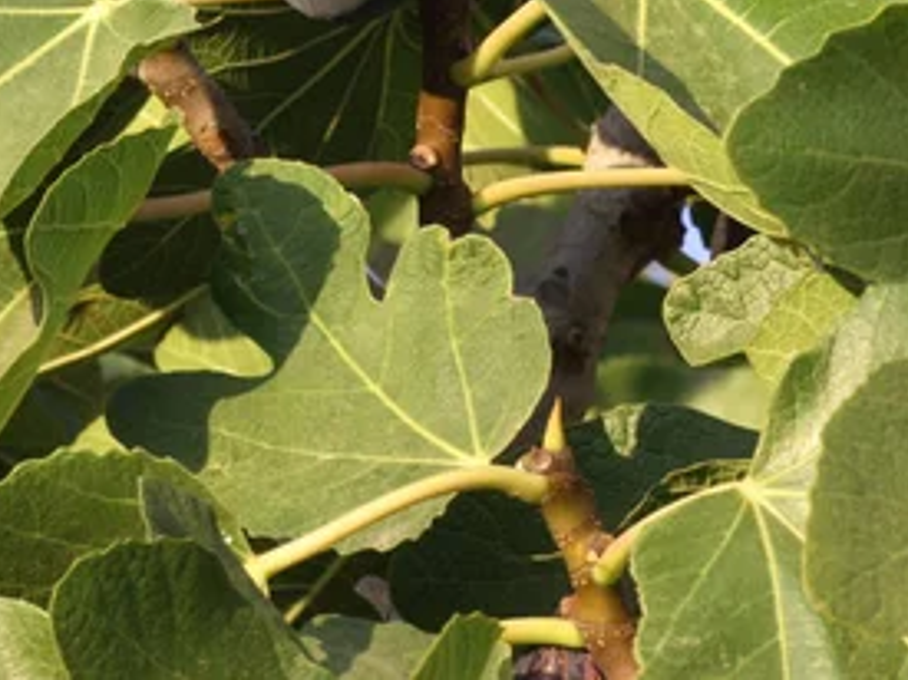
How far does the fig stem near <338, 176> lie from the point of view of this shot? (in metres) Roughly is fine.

1.06 m

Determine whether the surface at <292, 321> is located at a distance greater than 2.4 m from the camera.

no

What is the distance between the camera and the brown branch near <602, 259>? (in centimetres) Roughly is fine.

124 cm

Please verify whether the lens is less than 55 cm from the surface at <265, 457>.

no

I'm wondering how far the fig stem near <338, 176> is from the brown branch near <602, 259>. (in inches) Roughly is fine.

8 in

